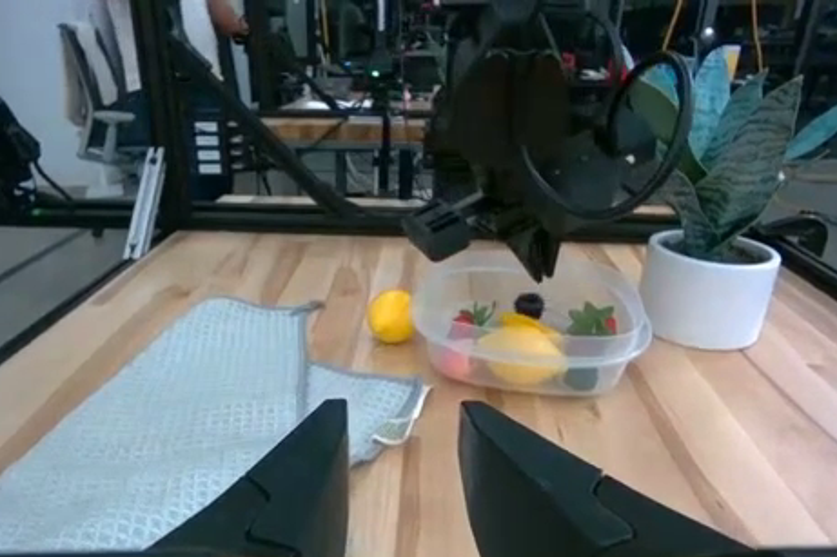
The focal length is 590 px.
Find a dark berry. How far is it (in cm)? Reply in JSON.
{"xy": [529, 305], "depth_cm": 48.9}
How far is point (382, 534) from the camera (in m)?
0.298
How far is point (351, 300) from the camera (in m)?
0.565
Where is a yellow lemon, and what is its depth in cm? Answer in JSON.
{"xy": [391, 316], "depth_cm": 46.4}
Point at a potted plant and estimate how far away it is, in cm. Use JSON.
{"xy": [710, 269], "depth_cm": 44.8}
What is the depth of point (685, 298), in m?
0.466
